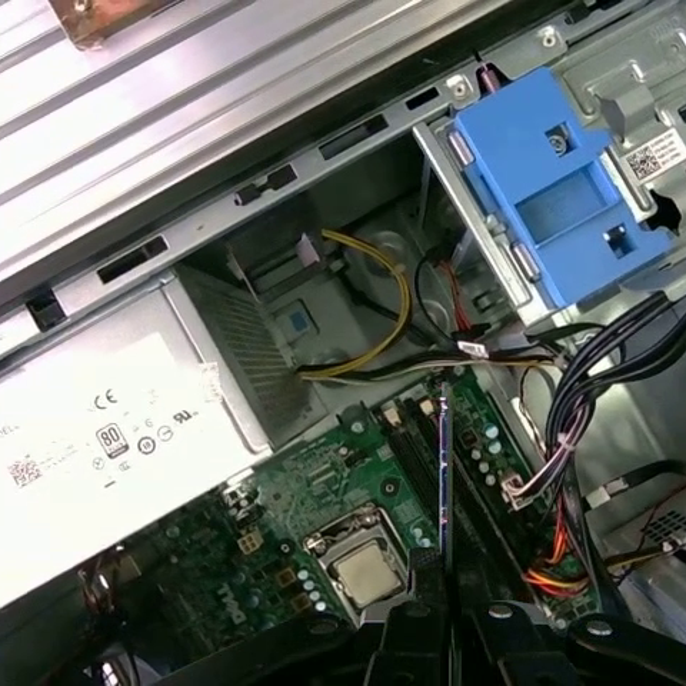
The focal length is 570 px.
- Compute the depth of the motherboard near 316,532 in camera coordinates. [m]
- It's 0.349 metres away.
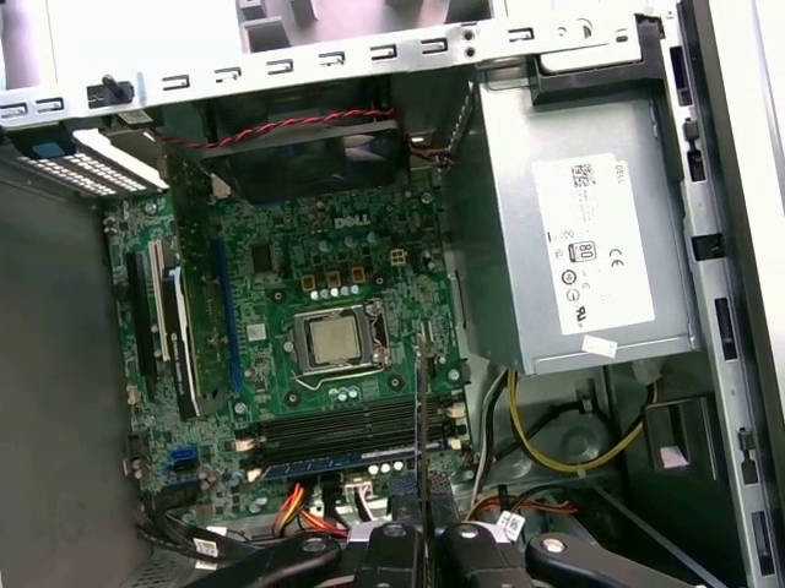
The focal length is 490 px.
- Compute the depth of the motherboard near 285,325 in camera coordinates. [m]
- It's 0.354 metres away.
